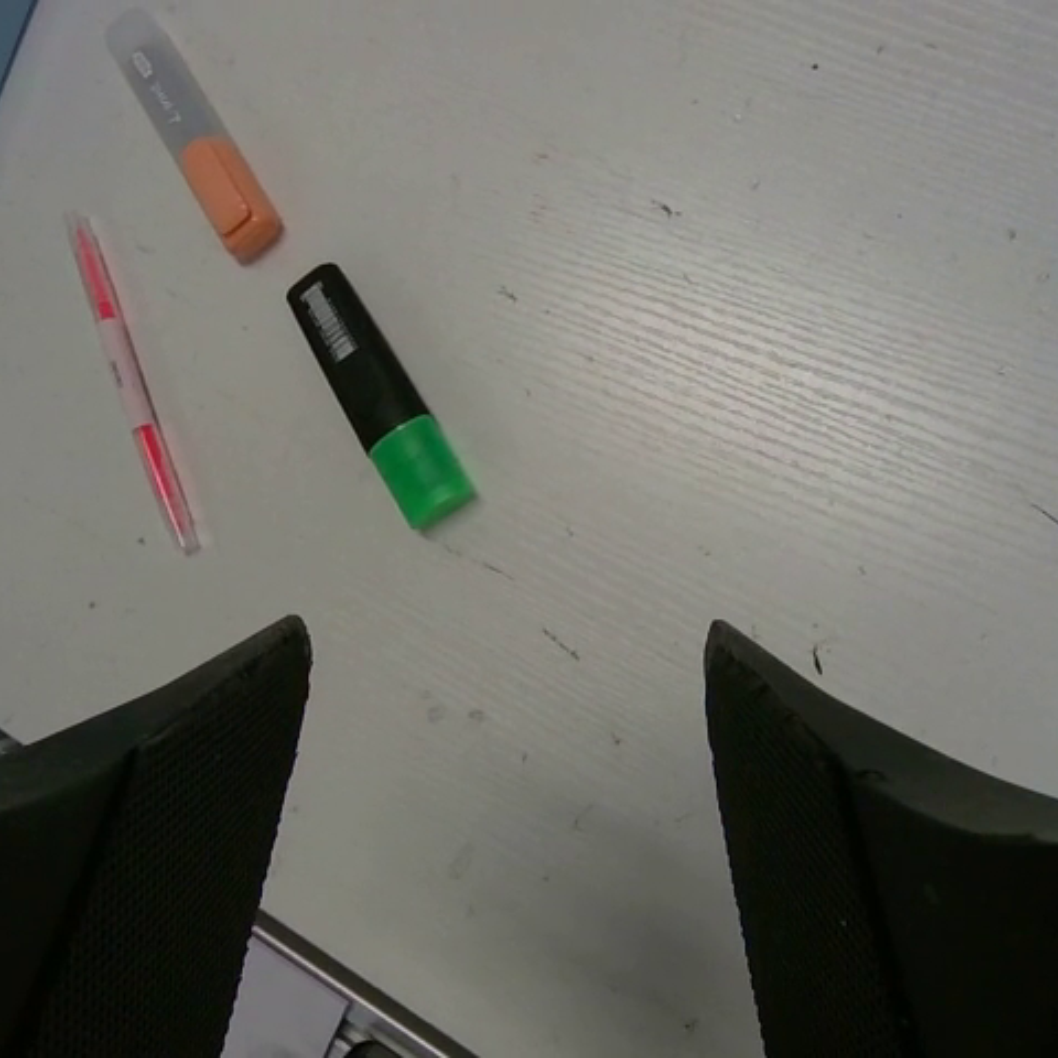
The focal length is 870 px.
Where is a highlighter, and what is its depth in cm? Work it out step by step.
Pixel: (243, 219)
Edge pixels: (168, 149), (219, 118)
Size in the image = sqrt((219 - 168)**2 + (149 - 118)**2) = 60 px
Actual size ~ 2.4 cm
Distance from the camera = focal length * actual size / size in the image = 870 * 2.4 / 60 = 34.8 cm
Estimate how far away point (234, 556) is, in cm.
33.3
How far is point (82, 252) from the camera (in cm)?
35.7
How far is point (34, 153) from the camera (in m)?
0.37
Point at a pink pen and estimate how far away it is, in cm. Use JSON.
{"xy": [106, 309], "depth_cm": 35.1}
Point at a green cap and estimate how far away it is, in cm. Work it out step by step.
Pixel: (415, 461)
Edge pixels: (396, 428), (445, 514)
Size in the image = sqrt((445 - 396)**2 + (514 - 428)**2) = 99 px
Actual size ~ 3.5 cm
Distance from the camera = focal length * actual size / size in the image = 870 * 3.5 / 99 = 30.8 cm
